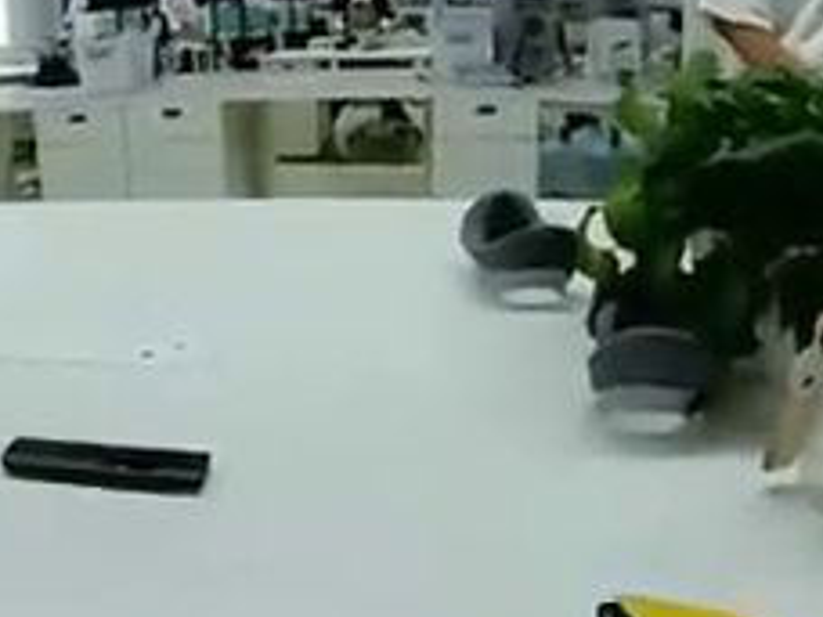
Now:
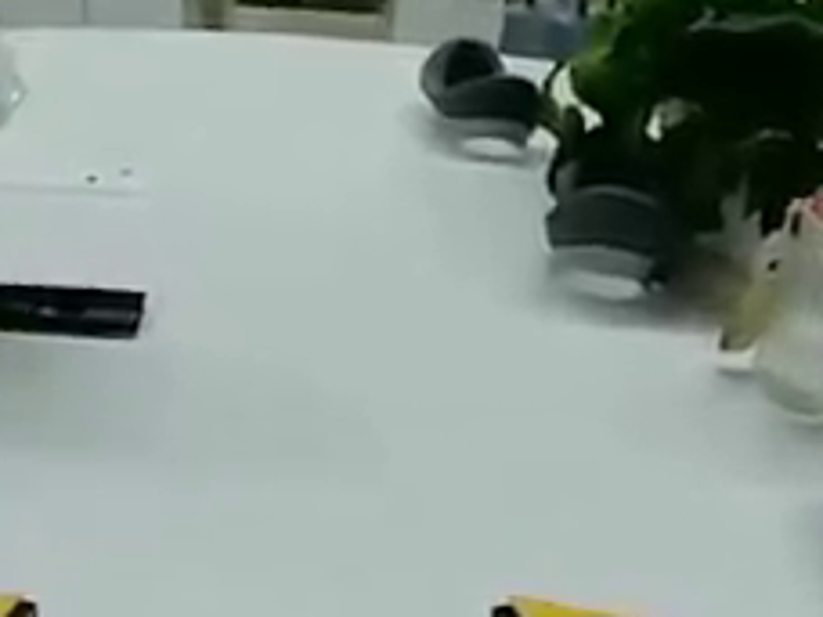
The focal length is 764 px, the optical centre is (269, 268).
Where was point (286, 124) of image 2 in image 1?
[334, 288]
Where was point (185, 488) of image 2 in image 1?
out of view
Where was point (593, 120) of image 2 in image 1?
[628, 261]
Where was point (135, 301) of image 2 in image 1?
[200, 460]
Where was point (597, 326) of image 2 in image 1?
[641, 459]
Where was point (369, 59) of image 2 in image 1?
[411, 218]
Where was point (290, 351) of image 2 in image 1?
[348, 511]
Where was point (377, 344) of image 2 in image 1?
[431, 498]
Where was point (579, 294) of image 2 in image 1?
[623, 432]
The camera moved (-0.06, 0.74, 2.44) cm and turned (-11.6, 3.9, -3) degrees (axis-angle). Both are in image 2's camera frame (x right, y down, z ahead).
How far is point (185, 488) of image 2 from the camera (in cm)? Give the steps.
Match in image 1: out of view, so can't triangulate
Depth ≈ 35.8 cm
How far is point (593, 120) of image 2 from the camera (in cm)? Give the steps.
Match in image 1: (628, 261)
Lens distortion: too large to triangulate
Depth ≈ 55.9 cm
